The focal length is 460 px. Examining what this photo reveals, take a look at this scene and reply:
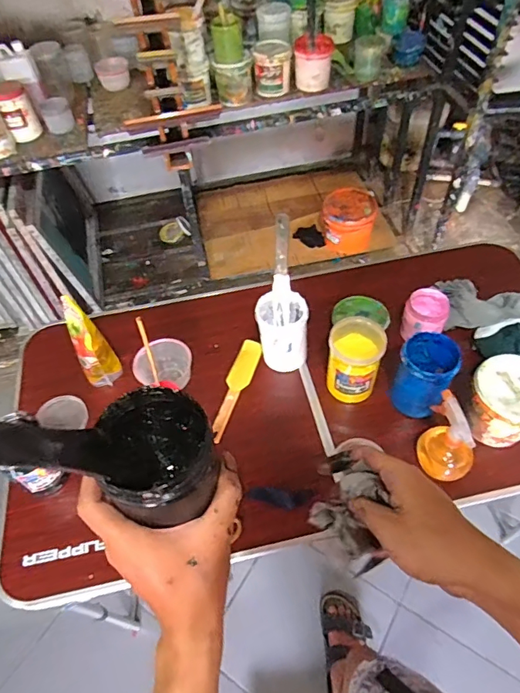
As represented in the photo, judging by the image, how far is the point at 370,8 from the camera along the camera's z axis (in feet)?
5.410

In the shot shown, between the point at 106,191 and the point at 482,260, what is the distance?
5.959 feet

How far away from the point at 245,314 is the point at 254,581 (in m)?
0.815

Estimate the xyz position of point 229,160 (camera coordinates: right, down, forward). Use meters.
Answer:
(-0.159, -0.962, 2.399)

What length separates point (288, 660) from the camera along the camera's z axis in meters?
1.272

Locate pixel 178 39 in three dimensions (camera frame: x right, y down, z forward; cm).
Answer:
(-22.9, -86.7, 131.1)

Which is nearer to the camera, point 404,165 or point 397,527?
point 397,527

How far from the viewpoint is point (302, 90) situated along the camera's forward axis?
1491 mm

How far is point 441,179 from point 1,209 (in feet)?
6.040

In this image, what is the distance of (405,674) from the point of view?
0.690 m

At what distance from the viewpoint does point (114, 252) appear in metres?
2.070

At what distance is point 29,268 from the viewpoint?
5.243ft

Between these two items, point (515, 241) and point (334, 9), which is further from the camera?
point (515, 241)

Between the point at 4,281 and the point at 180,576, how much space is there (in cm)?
156.4

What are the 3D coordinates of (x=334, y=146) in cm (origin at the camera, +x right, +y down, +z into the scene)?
(37.1, -100.0, 231.9)

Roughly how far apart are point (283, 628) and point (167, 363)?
859mm

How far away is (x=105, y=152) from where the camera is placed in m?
1.419

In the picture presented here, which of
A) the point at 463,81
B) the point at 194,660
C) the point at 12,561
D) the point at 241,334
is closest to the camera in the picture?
the point at 194,660

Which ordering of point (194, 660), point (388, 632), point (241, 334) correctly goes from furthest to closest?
point (388, 632) > point (241, 334) > point (194, 660)

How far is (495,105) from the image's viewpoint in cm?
229.9

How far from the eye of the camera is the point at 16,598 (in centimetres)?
75.2

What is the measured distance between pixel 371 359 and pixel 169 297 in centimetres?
125.9

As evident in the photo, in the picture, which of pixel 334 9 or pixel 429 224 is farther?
pixel 429 224
